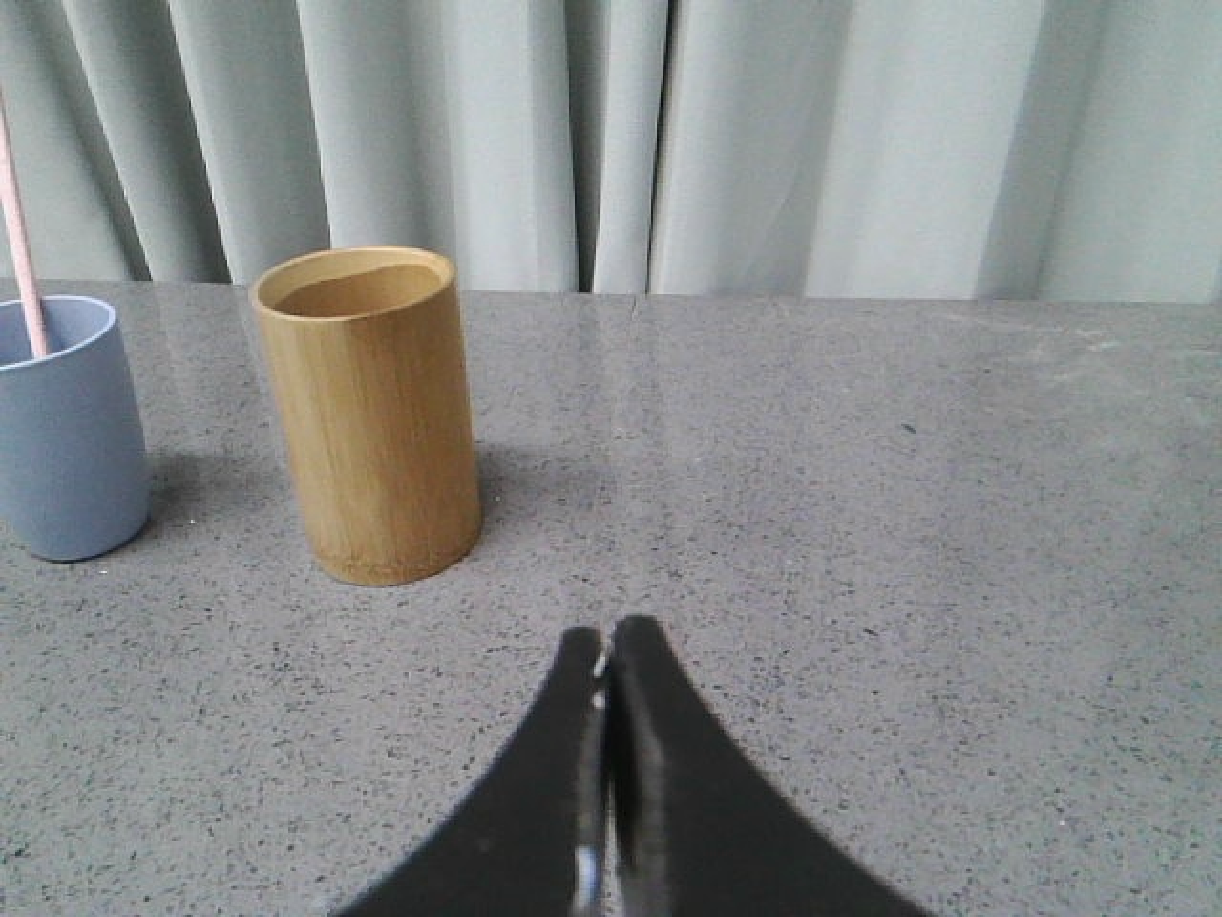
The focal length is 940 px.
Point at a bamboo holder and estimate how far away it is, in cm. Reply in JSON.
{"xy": [358, 323], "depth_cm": 34.9}
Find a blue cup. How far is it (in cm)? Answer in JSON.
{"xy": [73, 467], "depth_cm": 40.4}
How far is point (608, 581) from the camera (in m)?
0.415
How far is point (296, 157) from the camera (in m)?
0.719
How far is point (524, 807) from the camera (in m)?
0.075
